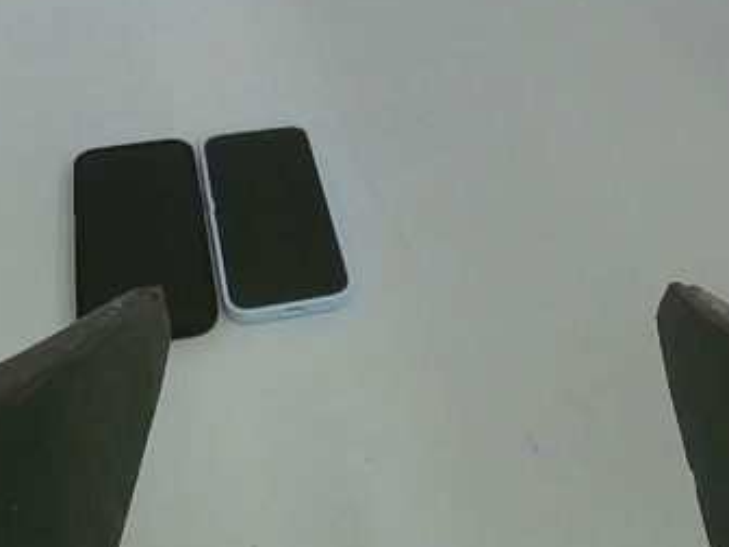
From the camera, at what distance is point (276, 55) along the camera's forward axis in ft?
2.108

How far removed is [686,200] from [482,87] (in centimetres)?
17.4

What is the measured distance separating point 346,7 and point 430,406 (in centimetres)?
36.7

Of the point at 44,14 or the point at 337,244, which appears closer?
the point at 337,244

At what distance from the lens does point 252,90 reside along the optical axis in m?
0.616

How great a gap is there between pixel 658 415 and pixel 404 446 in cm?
14.6

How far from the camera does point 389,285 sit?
51.9 cm

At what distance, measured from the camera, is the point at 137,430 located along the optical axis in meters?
0.139

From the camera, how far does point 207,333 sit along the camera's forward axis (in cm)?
49.0

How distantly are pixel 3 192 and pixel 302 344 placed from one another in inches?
8.56

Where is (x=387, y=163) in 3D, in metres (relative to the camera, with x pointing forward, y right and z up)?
(0.582, 0.016, 0.076)

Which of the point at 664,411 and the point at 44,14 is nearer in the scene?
the point at 664,411

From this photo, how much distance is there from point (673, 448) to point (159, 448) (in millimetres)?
274

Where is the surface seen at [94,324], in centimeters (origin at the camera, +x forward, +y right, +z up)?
(12.6, -3.9, -0.7)

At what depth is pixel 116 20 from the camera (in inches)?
25.68

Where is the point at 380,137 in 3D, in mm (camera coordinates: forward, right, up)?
(596, 12, 97)

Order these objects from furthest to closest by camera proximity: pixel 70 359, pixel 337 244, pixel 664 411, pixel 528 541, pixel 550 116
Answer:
pixel 550 116
pixel 337 244
pixel 664 411
pixel 528 541
pixel 70 359

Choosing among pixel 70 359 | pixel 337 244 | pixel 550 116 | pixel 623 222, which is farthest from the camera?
pixel 550 116

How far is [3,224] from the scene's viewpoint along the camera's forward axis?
1.727ft

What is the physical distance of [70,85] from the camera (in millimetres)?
604

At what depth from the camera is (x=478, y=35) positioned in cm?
67.7

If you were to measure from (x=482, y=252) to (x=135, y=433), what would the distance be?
419 mm

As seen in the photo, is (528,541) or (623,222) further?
(623,222)
